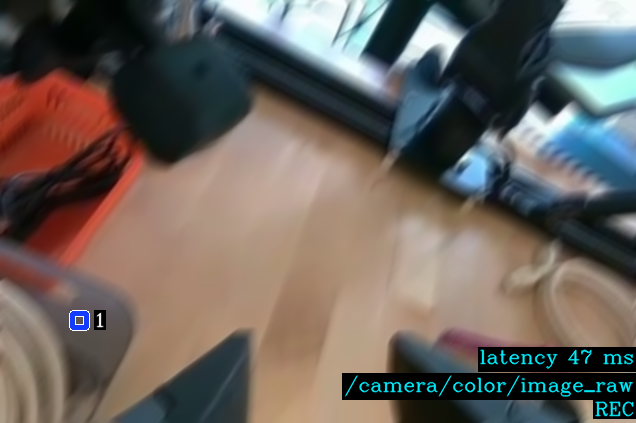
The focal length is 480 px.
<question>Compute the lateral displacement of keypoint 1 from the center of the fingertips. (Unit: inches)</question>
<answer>left: 4.3 inches</answer>
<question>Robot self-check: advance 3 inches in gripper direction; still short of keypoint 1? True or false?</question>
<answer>true</answer>
